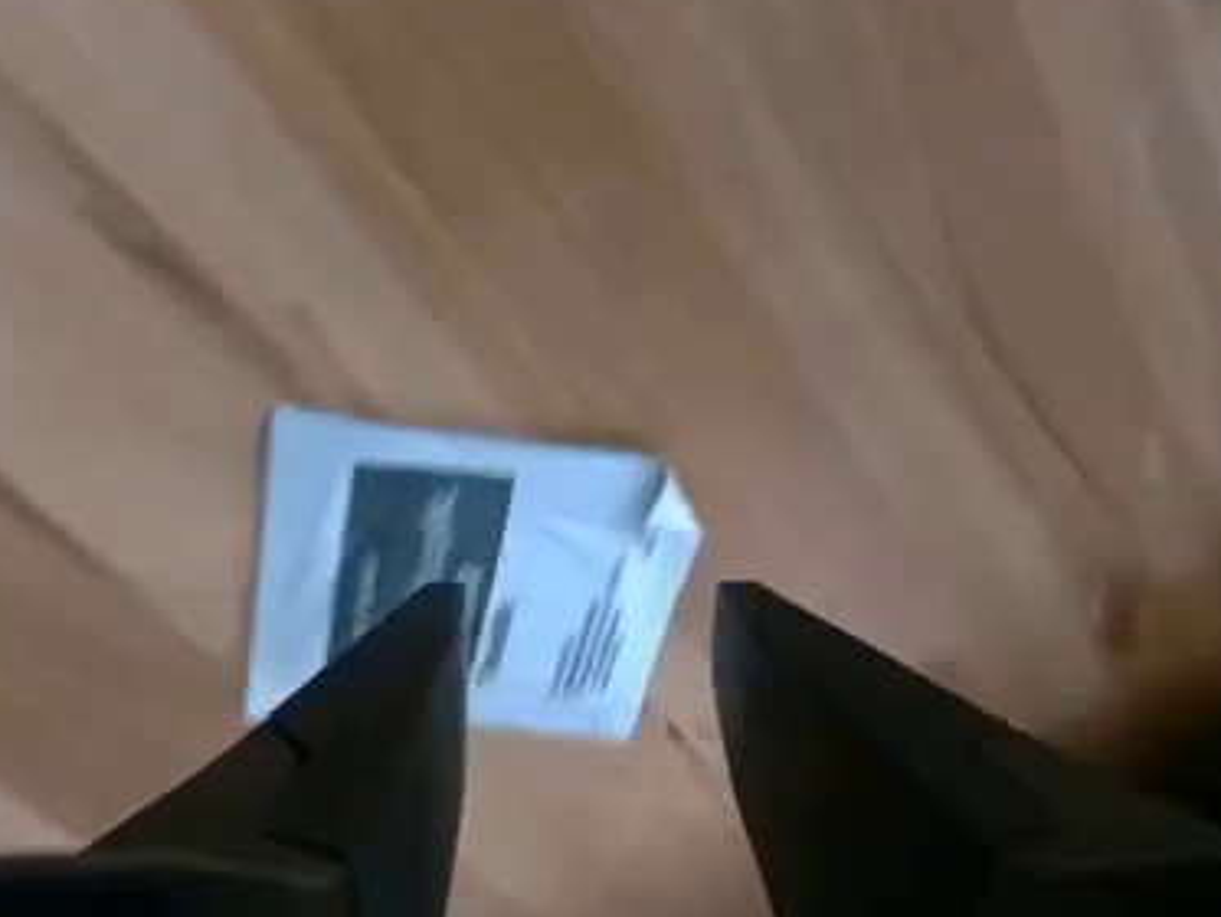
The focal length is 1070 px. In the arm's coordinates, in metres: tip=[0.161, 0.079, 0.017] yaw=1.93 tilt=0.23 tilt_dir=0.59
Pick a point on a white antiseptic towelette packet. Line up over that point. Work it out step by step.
White antiseptic towelette packet: at (554, 525)
Going straight down, the gripper lands at: (573, 458)
Error right in the image: about -0.002 m
Error up in the image: about -0.010 m
Image right, in the arm's axes = (cos(yaw), sin(yaw)) = (cos(1.93), sin(1.93)) = (-0.352, 0.936)
Image up, in the arm's axes = (-sin(yaw), cos(yaw)) = (-0.936, -0.352)
Move = error right * image right + error up * image up = -0.002 * (-0.352, 0.936) + (-0.010) * (-0.936, -0.352) = (0.010, 0.002) m
Goal = tip + move = (0.161, 0.079) + (0.010, 0.002) = (0.171, 0.081) m
Length of the move = sqrt(0.010^2 + 0.002^2) = 0.010 m
Lined up already (within 0.02 m)? 0.010 < 0.02, so yes
